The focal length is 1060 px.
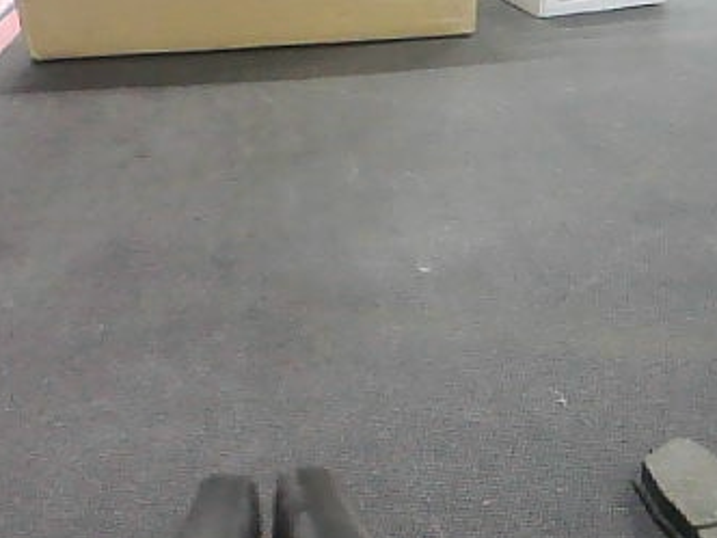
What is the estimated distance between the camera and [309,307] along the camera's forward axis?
1.799 feet

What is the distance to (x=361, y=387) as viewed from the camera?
1.562 feet

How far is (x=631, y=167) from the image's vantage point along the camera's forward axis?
0.717 metres

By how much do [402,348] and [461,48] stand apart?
60.2 cm

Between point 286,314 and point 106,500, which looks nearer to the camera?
point 106,500

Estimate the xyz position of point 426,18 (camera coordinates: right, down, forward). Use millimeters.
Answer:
(67, -251, 1081)

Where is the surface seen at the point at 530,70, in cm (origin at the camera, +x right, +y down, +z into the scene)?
(15.0, -17.5, 95.6)

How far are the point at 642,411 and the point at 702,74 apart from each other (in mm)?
537

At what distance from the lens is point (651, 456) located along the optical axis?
15.89 inches

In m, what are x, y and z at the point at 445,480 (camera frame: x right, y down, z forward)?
(0.033, 0.081, 0.412)

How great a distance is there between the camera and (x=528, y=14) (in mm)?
1167

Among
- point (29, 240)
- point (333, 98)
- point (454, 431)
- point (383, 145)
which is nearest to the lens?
point (454, 431)

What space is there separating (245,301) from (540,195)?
22.0cm

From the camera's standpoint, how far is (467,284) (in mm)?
568

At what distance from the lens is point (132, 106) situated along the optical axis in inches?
36.35

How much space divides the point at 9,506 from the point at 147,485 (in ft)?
0.177

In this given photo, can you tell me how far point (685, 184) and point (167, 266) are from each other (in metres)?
0.325

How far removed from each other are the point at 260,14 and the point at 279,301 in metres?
0.586

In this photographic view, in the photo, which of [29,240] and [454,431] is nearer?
[454,431]

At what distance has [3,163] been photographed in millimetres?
793

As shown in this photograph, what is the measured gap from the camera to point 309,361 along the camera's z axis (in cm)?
49.8

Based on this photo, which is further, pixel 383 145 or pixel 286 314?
pixel 383 145

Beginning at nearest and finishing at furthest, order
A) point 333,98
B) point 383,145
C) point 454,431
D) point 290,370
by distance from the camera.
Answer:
1. point 454,431
2. point 290,370
3. point 383,145
4. point 333,98
